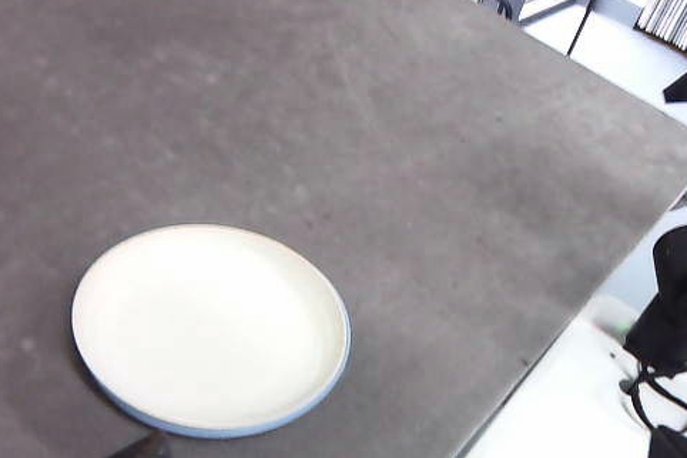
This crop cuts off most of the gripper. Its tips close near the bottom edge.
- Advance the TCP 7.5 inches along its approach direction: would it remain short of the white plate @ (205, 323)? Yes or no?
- yes
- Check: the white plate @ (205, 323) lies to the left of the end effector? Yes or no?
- yes
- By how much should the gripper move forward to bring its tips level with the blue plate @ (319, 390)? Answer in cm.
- about 34.2 centimetres
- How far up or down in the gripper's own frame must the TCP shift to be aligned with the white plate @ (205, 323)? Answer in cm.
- 13.9 centimetres down
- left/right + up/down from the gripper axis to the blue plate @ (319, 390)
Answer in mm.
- 74 millimetres left / 179 millimetres down
